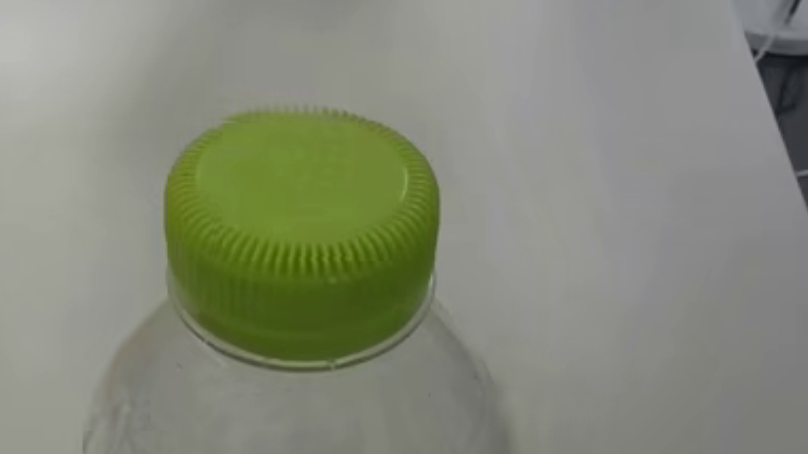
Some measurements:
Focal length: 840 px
What's the minimum gripper opening that fits around the lime-green cap at (302, 230)? Round it. Tell me briefly. About 3 cm across.
How far does the camera sit from the lime-green cap at (302, 230)? Round it. Tell me briefly. Approximately 8 cm.
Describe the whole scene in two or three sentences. A clear bottle with a ridged green screw cap is seen close up from above, with only its upper part in view. It stands against a plain, pale surface whose edge runs down the right side. Past that edge, a darker area with a pale cable and part of a white object can be seen.
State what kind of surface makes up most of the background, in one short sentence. Most of the background is a smooth, plain white or light grey tabletop.
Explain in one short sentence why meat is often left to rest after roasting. Resting helps the meat keep its juices when it is cut.
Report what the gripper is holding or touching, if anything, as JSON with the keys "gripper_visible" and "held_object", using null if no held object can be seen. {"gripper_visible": false, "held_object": null}
